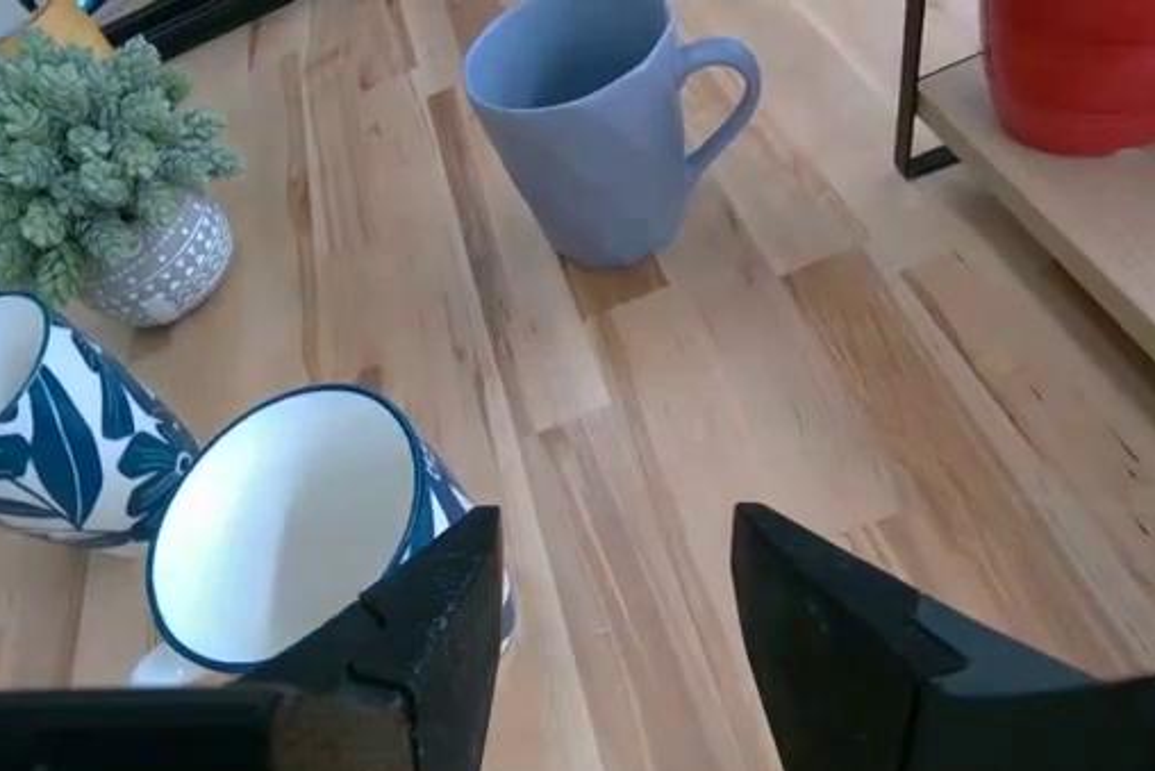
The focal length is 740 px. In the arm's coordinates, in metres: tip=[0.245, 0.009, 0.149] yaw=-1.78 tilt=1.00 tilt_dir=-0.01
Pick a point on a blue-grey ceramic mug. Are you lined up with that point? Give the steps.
Blue-grey ceramic mug: at (576, 67)
Spot straight below the gripper: (739, 744)
Gap right in the picture ≈ -0.026 m
Gap up in the picture ≈ 0.278 m
Picture right, in the arm's axes = (cos(yaw), sin(yaw)) = (cos(-1.78), sin(-1.78)) = (-0.208, -0.978)
Picture up, in the arm's axes = (-sin(yaw), cos(yaw)) = (0.978, -0.208)
Move = gap right × picture right + gap up × picture up = -0.026 × (-0.208, -0.978) + 0.278 × (0.978, -0.208) = (0.277, -0.032) m
Goal = tip + move = (0.245, 0.009) + (0.277, -0.032) = (0.522, -0.023) m
Distance to move = √(0.277² + (-0.032)²) = 0.279 m
Lined up (within 0.02 m)? 0.279 ≥ 0.02, so no
